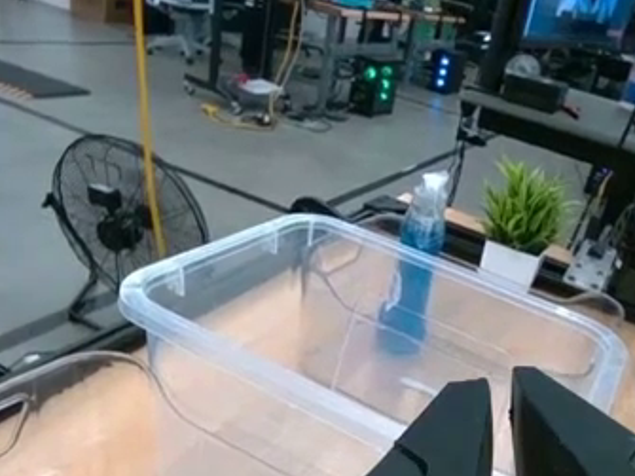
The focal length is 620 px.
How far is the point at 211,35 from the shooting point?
474.1cm

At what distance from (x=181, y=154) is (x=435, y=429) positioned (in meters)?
3.650

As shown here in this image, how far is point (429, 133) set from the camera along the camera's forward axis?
4956 mm

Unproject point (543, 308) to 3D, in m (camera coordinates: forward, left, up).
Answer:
(0.385, -0.148, -0.046)

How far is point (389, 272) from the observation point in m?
0.454

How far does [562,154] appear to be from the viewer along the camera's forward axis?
1.131 m

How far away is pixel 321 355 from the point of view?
0.510 metres

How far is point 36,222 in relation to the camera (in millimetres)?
2625

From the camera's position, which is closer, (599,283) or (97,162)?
(599,283)

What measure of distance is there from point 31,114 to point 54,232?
1.529m

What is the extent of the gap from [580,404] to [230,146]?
12.757 ft

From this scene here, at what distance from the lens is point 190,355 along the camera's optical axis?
1.080 ft

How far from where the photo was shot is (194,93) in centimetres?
488.7

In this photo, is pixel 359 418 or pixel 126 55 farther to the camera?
pixel 126 55

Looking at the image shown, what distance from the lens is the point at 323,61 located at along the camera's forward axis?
187.49 inches

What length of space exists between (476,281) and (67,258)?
2224 millimetres

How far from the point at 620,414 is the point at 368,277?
0.941 feet

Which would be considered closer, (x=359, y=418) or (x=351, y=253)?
(x=359, y=418)

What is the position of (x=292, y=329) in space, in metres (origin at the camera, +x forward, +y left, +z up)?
(0.483, 0.017, -0.071)

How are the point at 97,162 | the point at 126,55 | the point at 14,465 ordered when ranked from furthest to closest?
the point at 126,55 → the point at 97,162 → the point at 14,465

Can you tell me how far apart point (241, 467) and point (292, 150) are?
3.731 metres

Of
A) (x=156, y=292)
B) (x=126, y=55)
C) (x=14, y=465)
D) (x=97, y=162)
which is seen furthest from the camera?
(x=126, y=55)

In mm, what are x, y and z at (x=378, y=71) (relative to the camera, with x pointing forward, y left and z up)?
(5055, -507, 1342)
